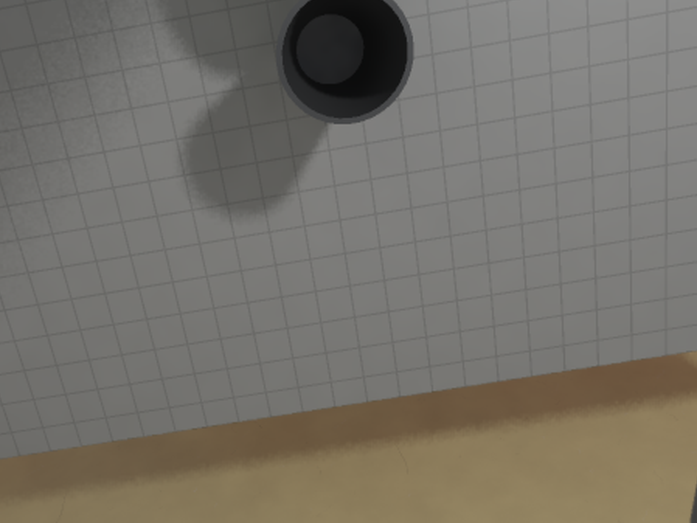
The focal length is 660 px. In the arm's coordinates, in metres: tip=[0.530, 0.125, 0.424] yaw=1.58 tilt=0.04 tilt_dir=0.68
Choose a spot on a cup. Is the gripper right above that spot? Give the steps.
Cup: pixel (345, 51)
Where the gripper would land: (276, 119)
Gap right in the picture ≈ 0.042 m
Gap up in the picture ≈ 0.041 m
Picture right, in the arm's axes = (cos(yaw), sin(yaw)) = (cos(1.58), sin(1.58)) = (-0.009, 1.000)
Picture up, in the arm's axes = (-sin(yaw), cos(yaw)) = (-1.000, -0.009)
Move = gap right × picture right + gap up × picture up = 0.042 × (-0.009, 1.000) + 0.041 × (-1.000, -0.009) = (-0.041, 0.042) m
Goal = tip + move = (0.530, 0.125) + (-0.041, 0.042) = (0.489, 0.167) m
Length of the move = √((-0.041)² + 0.042²) = 0.059 m
Lined up (within 0.02 m)? 0.059 ≥ 0.02, so no
